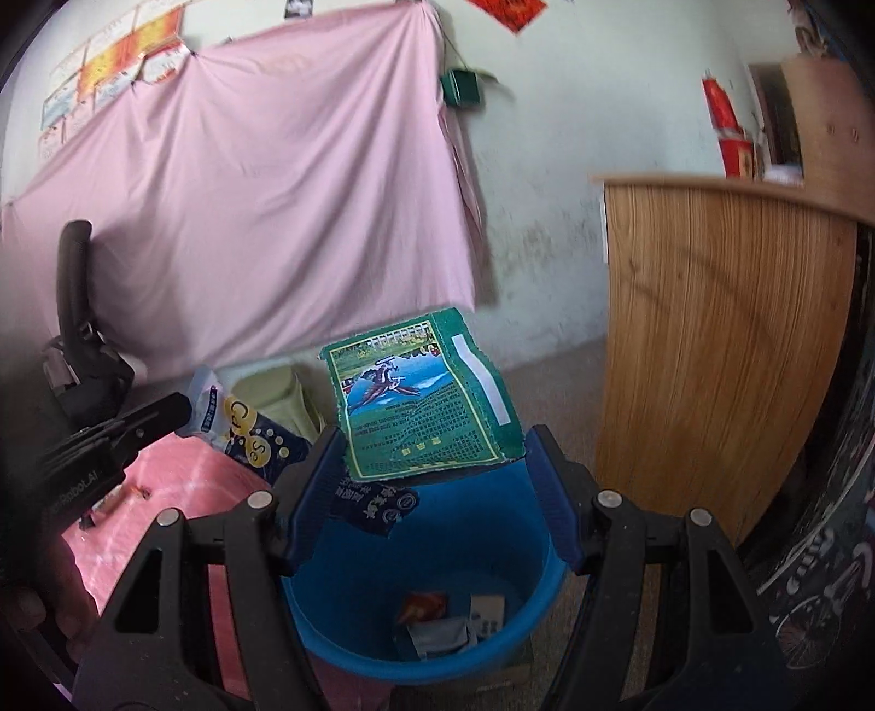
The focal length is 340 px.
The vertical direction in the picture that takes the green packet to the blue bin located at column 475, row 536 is down.
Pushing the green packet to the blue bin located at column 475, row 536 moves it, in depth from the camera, farther
